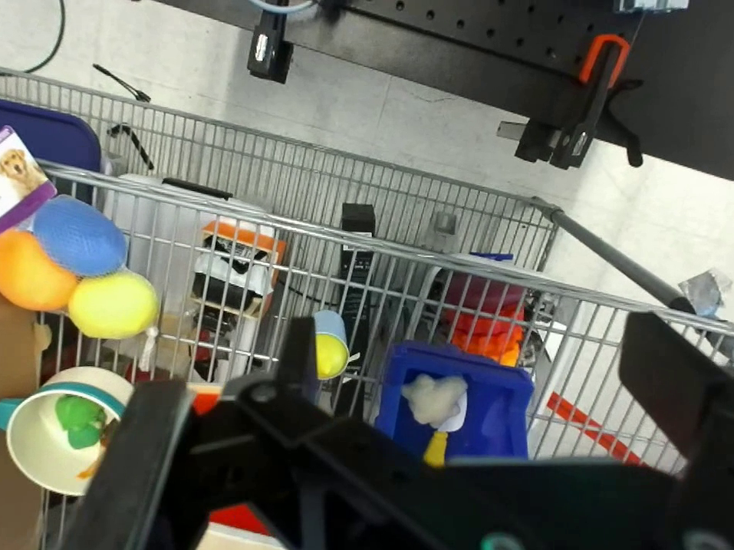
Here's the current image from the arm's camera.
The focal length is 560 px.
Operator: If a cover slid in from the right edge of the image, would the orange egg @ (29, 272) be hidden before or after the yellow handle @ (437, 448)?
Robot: after
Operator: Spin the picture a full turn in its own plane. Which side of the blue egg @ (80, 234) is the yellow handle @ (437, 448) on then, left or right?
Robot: right
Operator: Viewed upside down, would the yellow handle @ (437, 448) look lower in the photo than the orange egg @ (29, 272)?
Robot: no
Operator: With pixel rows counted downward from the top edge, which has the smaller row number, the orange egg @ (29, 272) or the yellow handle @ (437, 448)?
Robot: the orange egg
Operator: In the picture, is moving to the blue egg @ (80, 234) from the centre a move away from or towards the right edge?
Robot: away from
